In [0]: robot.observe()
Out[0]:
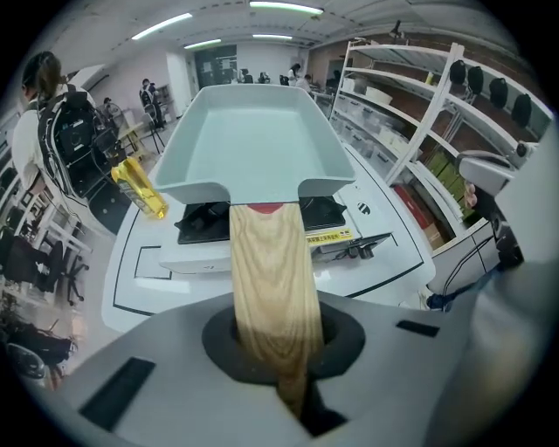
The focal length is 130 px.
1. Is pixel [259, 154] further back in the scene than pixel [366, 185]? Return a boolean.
False
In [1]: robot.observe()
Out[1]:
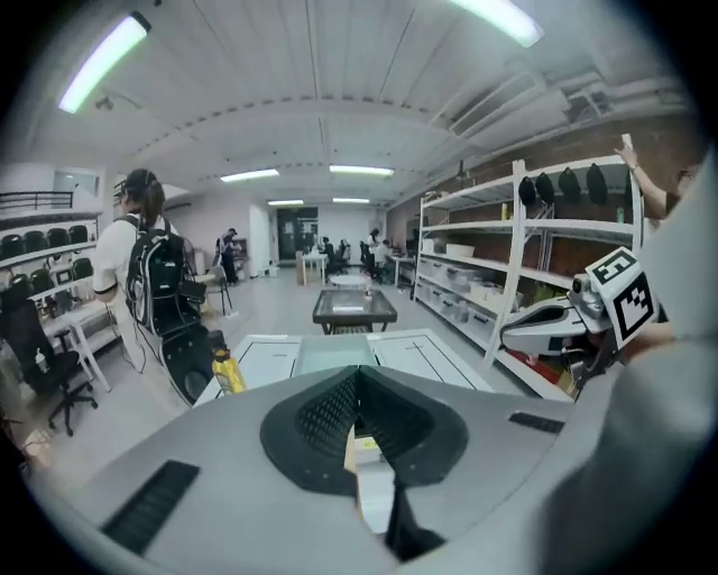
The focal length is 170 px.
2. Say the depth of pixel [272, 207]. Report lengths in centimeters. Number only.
556.6
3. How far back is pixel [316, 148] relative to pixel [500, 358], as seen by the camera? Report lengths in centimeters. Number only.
135.6
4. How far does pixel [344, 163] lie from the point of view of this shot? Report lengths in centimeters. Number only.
338.7
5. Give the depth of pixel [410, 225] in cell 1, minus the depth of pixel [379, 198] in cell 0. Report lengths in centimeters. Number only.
394.6
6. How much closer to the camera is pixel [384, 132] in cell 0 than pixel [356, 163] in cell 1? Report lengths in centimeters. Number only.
215.7
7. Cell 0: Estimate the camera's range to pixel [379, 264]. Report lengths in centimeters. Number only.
23.4
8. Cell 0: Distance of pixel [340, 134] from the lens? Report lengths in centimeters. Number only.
198.8
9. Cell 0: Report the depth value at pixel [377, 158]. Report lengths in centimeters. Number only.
140.9
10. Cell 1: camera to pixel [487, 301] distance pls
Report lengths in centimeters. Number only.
160.5
